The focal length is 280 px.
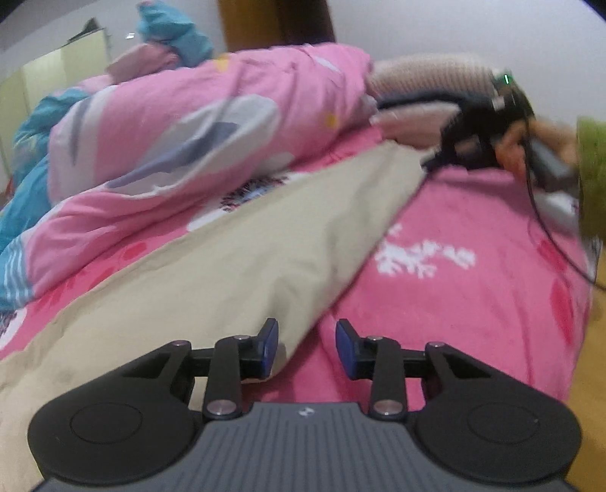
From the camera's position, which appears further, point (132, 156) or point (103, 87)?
point (103, 87)

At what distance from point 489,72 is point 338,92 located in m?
0.411

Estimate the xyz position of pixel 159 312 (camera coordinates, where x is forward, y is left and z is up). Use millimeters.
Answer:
(232, 133, -48)

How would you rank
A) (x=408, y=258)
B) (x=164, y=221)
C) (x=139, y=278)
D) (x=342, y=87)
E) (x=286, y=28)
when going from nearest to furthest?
(x=408, y=258) < (x=139, y=278) < (x=164, y=221) < (x=342, y=87) < (x=286, y=28)

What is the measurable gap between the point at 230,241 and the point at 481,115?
34.9cm

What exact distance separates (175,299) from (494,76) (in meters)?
0.625

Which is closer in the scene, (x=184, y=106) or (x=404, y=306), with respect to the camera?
(x=404, y=306)

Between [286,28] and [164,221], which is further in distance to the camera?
[286,28]

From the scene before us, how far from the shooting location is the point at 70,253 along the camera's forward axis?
38.0 centimetres

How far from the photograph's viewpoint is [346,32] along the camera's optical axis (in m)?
1.605

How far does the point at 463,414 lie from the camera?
0.174 feet

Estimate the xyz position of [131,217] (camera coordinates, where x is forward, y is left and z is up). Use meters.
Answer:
(0.436, 0.311, 0.077)

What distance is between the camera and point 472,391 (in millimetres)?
61

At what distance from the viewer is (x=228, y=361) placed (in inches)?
3.31

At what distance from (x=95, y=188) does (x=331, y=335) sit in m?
0.487

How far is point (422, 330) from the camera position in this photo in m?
0.175

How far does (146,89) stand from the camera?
37.7 cm

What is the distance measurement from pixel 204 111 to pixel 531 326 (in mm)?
520

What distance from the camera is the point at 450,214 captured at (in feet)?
0.944

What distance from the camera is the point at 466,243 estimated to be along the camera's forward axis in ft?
0.782

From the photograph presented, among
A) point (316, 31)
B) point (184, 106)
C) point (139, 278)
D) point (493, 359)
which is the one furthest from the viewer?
point (316, 31)

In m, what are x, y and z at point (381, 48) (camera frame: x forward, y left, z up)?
(1.502, -0.529, 1.471)

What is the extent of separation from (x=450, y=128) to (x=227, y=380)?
1.218 ft
